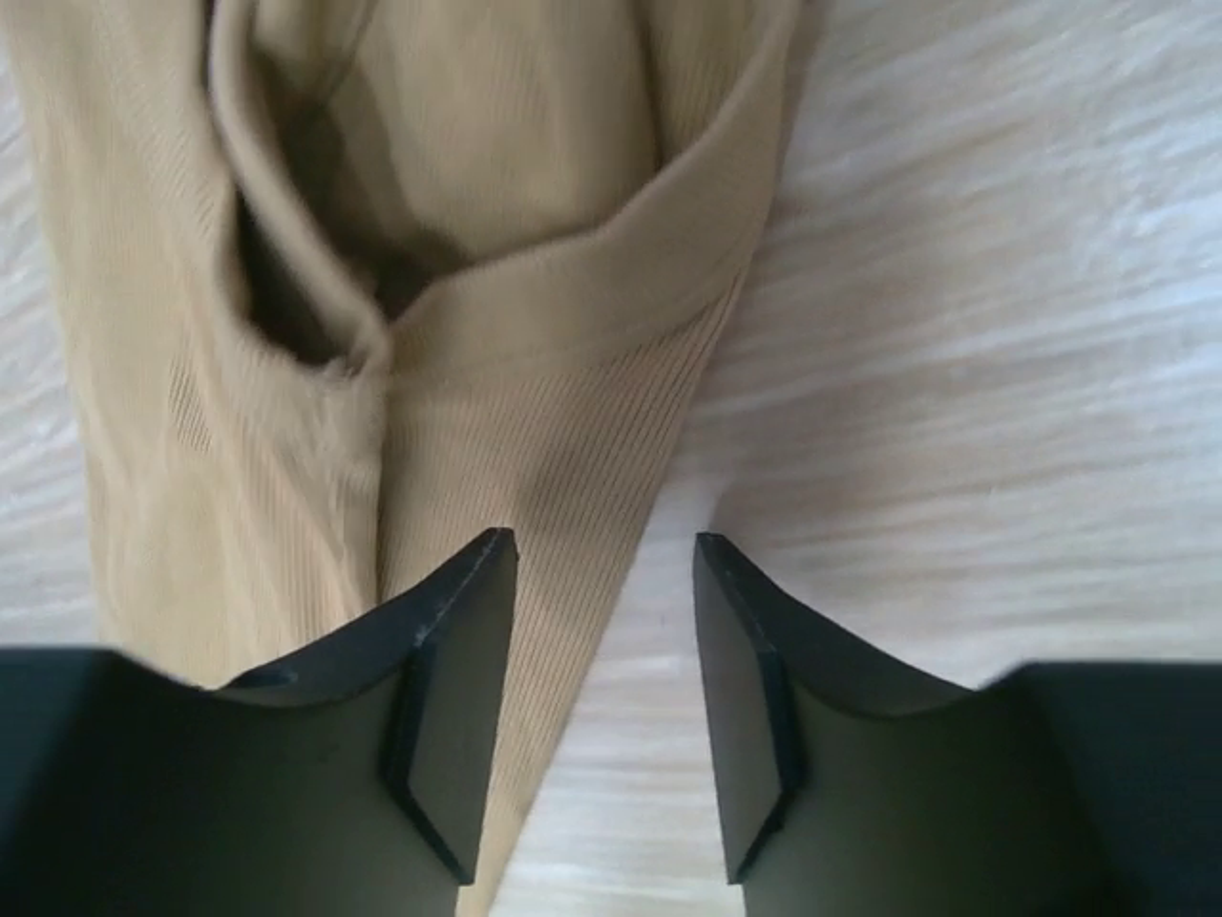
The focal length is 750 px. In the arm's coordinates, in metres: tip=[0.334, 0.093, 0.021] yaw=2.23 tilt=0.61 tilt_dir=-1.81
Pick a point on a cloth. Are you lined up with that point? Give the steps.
Cloth: pixel (401, 258)
Where the gripper would land if lowered vertically: (620, 525)
Error right in the image ~ -0.040 m
Error up in the image ~ 0.054 m
Image right, in the arm's axes = (cos(yaw), sin(yaw)) = (cos(2.23), sin(2.23)) = (-0.612, 0.790)
Image up, in the arm's axes = (-sin(yaw), cos(yaw)) = (-0.790, -0.612)
Move = error right * image right + error up * image up = -0.040 * (-0.612, 0.790) + 0.054 * (-0.790, -0.612) = (-0.018, -0.065) m
New position = tip + move = (0.334, 0.093) + (-0.018, -0.065) = (0.316, 0.028) m
Length of the move = sqrt((-0.018)**2 + (-0.065)**2) = 0.067 m
Lined up (within 0.02 m)? 0.067 >= 0.02, so no
